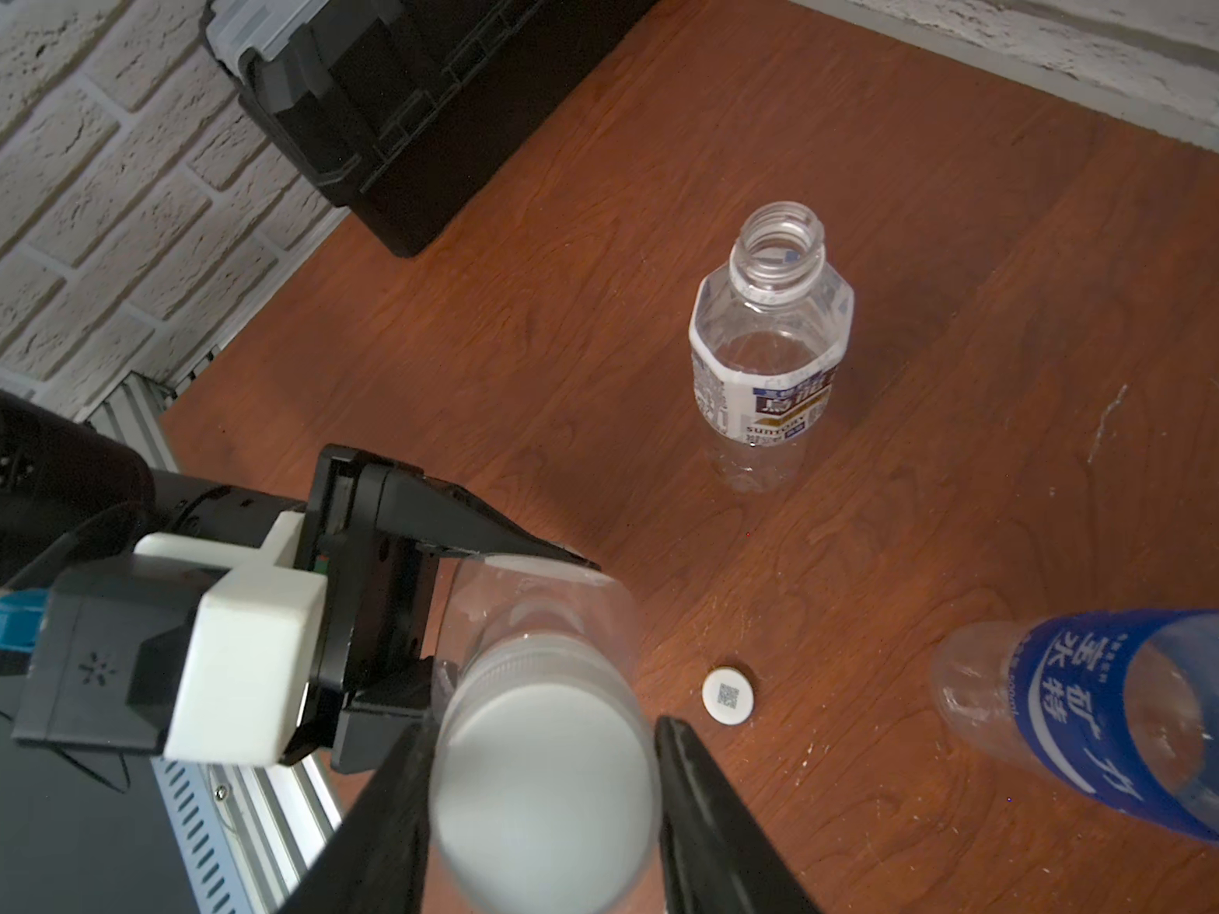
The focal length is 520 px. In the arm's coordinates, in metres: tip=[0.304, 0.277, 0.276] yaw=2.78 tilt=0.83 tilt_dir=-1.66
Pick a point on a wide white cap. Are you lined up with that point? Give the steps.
Wide white cap: pixel (544, 798)
Going straight down, the gripper lands at: (553, 756)
Offset right in the picture ≈ 0.003 m
Offset up in the picture ≈ -0.003 m
Picture right, in the arm's axes = (cos(yaw), sin(yaw)) = (cos(2.78), sin(2.78)) = (-0.935, 0.354)
Picture up, in the arm's axes = (-sin(yaw), cos(yaw)) = (-0.354, -0.935)
Move = offset right × picture right + offset up × picture up = 0.003 × (-0.935, 0.354) + (-0.003) × (-0.354, -0.935) = (-0.002, 0.004) m
Target = tip + move = (0.304, 0.277) + (-0.002, 0.004) = (0.302, 0.281) m
Length of the move = √((-0.002)² + 0.004²) = 0.004 m
Lined up (within 0.02 m)? 0.004 < 0.02, so yes
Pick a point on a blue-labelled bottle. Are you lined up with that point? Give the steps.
Blue-labelled bottle: pixel (1153, 726)
Going straight down, the gripper lands at: (553, 756)
Offset right in the picture ≈ 0.147 m
Offset up in the picture ≈ 0.000 m
Picture right, in the arm's axes = (cos(yaw), sin(yaw)) = (cos(2.78), sin(2.78)) = (-0.935, 0.354)
Picture up, in the arm's axes = (-sin(yaw), cos(yaw)) = (-0.354, -0.935)
Move = offset right × picture right + offset up × picture up = 0.147 × (-0.935, 0.354) + 0.000 × (-0.354, -0.935) = (-0.137, 0.052) m
Target = tip + move = (0.304, 0.277) + (-0.137, 0.052) = (0.167, 0.329) m
Length of the move = √((-0.137)² + 0.052²) = 0.147 m
Lined up (within 0.02 m)? 0.147 ≥ 0.02, so no
